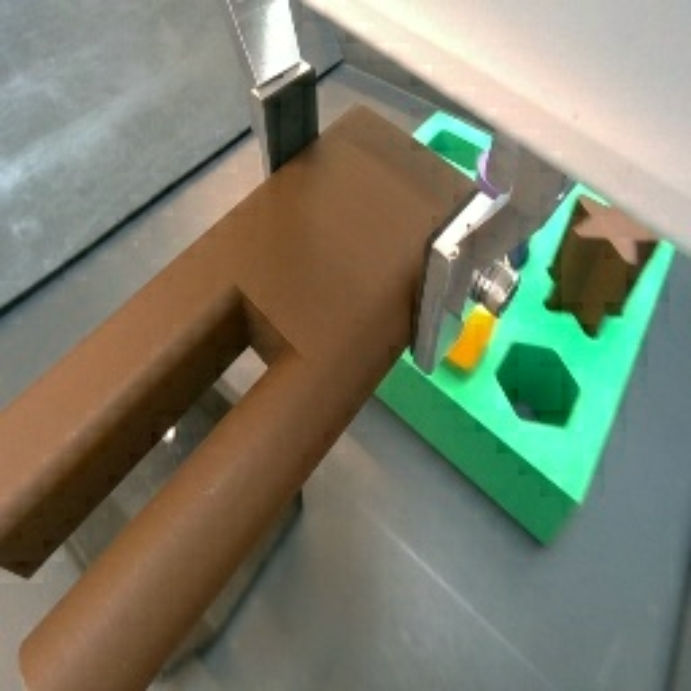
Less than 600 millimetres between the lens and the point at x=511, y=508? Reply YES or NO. YES
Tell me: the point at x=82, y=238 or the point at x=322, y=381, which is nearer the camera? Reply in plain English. The point at x=322, y=381 is closest.
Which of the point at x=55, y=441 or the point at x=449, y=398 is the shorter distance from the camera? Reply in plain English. The closer one is the point at x=55, y=441.
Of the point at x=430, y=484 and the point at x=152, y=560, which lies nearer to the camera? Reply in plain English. The point at x=152, y=560 is closest.
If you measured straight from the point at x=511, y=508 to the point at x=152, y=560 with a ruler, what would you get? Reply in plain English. That's roughly 240 millimetres.
